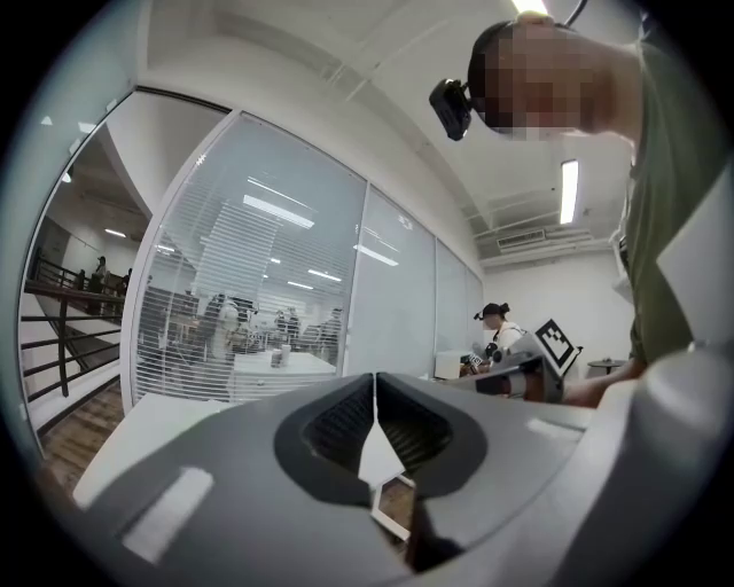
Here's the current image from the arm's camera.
Depth reading at point (313, 220)? Tell me briefly. Answer: Point (313, 220) appears at a camera distance of 955 millimeters.
Which is the closer of the two, point (432, 202) or point (449, 213)? Use a full sentence. Answer: Between point (432, 202) and point (449, 213), the lens is nearest to point (432, 202).
Work out how far point (284, 361) is from the camera's viewpoint. Use a full sentence. Answer: From the look of it, point (284, 361) is 780 millimeters from the camera.
For this image, is point (328, 353) less than 1400 millimeters away from the camera? (yes/no) Answer: Yes
